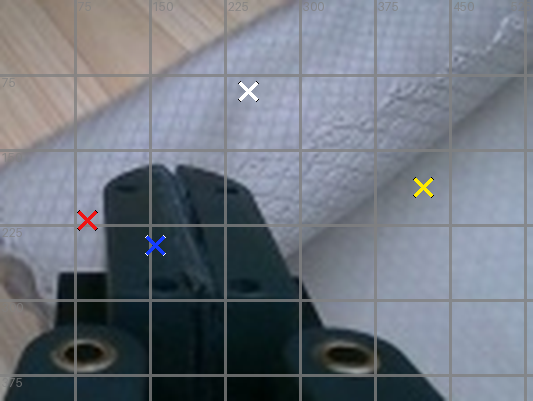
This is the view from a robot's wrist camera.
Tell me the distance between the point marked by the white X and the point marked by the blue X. ~7 cm
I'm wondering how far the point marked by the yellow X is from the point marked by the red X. ~7 cm
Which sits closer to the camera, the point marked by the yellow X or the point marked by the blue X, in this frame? the point marked by the blue X
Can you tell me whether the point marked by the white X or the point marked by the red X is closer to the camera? the point marked by the red X
